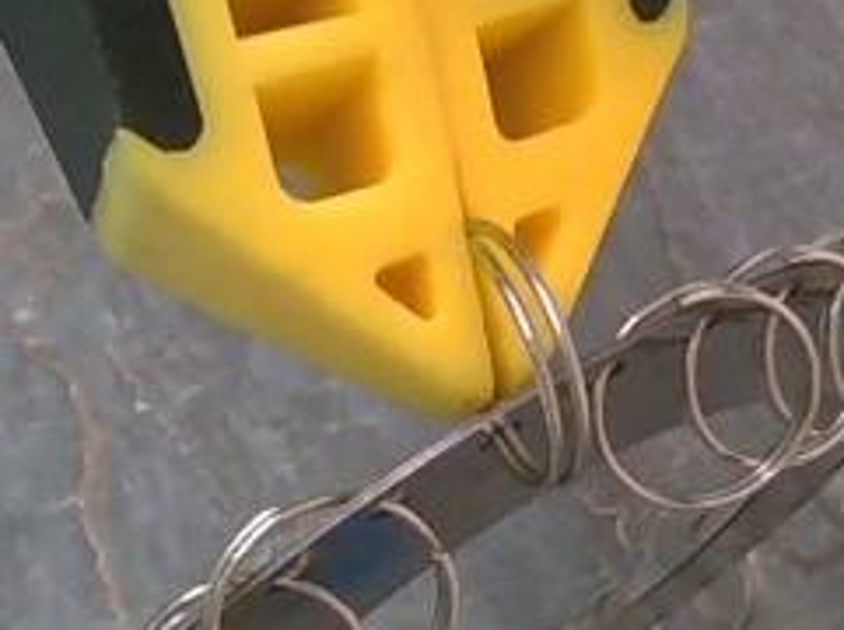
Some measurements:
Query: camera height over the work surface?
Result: ~28.5 centimetres
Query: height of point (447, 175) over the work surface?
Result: ~20.7 centimetres
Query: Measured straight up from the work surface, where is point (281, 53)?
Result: ~21.5 centimetres
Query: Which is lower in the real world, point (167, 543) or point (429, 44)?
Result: point (167, 543)
